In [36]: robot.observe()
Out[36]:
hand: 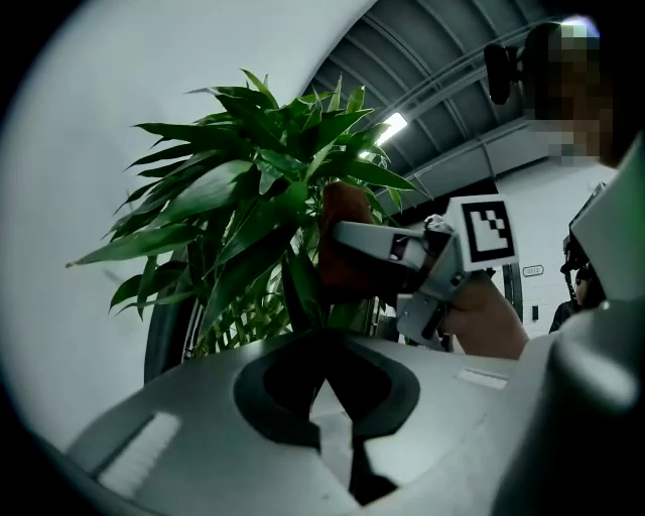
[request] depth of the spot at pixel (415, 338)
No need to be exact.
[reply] The depth is 0.13 m.
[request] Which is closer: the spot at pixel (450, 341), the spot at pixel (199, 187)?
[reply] That's the spot at pixel (199, 187).
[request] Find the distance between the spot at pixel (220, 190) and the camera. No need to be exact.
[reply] Around 0.12 m.
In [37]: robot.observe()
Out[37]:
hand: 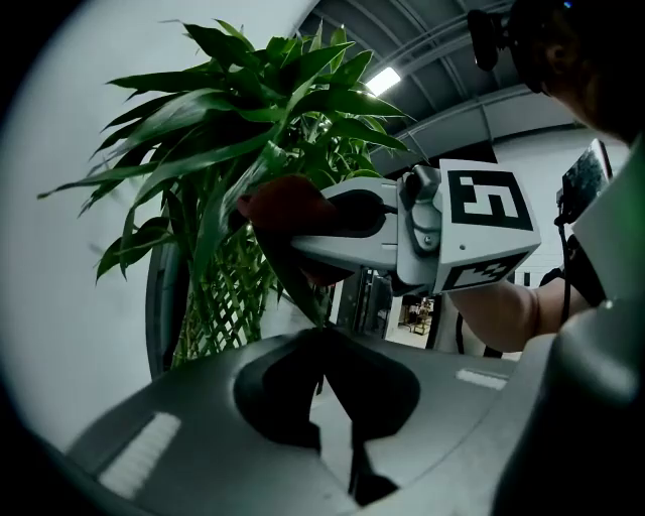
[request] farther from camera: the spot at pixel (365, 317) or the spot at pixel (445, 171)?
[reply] Looks like the spot at pixel (365, 317).
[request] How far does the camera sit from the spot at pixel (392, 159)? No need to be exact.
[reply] Roughly 2.01 m.
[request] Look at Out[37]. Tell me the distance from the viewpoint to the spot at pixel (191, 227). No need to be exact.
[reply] That's 0.23 m.
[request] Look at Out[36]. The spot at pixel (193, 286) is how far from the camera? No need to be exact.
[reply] Looks like 0.25 m.
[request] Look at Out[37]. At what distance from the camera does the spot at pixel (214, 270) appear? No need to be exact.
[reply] Roughly 0.25 m.
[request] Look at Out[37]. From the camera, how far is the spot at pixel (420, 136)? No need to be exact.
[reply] 1.43 m or so.
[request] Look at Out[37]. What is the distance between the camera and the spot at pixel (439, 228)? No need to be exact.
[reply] It's roughly 0.09 m from the lens.
